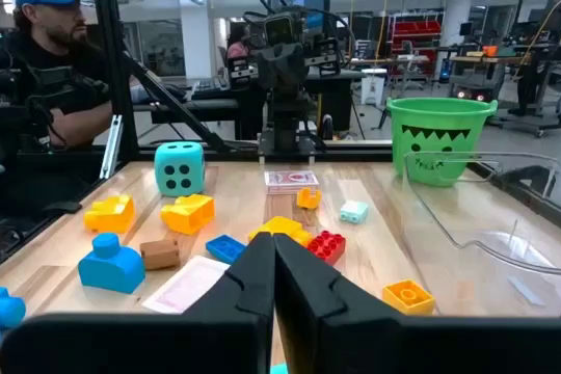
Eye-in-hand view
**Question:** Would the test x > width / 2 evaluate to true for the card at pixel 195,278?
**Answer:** No.

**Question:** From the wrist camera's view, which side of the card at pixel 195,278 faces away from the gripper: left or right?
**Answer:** Left.

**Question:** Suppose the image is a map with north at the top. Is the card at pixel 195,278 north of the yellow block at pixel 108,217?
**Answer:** No.

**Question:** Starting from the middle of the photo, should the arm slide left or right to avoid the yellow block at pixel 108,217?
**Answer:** Right.

